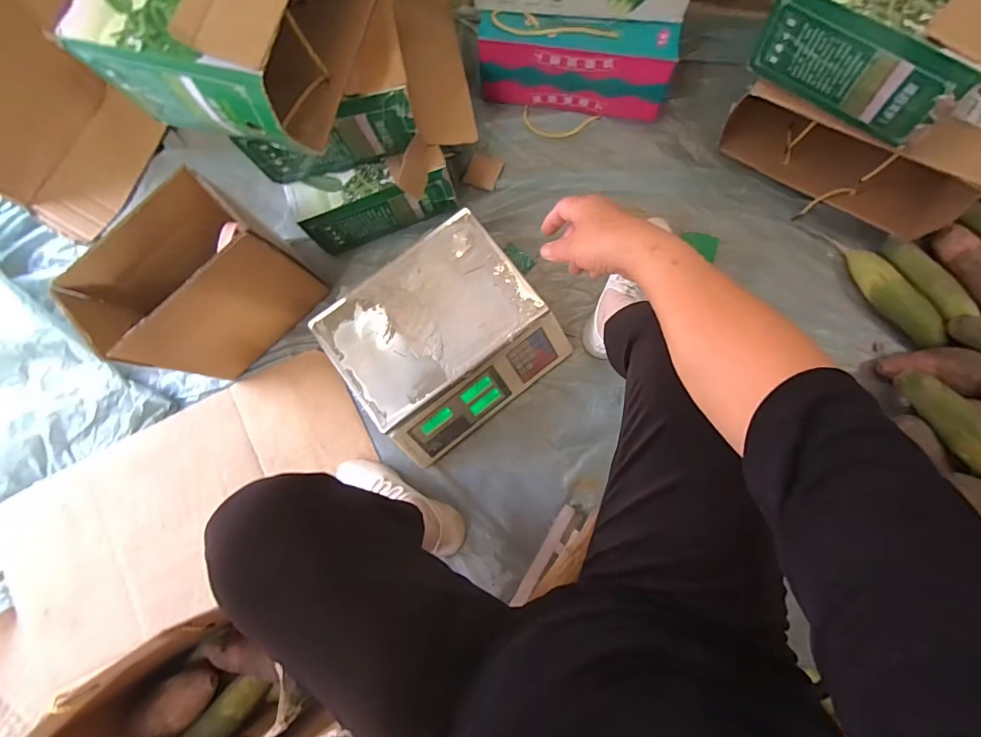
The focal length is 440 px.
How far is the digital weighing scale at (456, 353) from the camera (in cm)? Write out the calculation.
Endpoints: (358, 405), (524, 277)
Actual size: about 35.8 cm
Size in pixels = sqrt((524 - 358)^2 + (405 - 277)^2) = 210 px
Distance = focal length * actual size / size in pixels = 440 * 35.8 / 210 = 75.0 cm
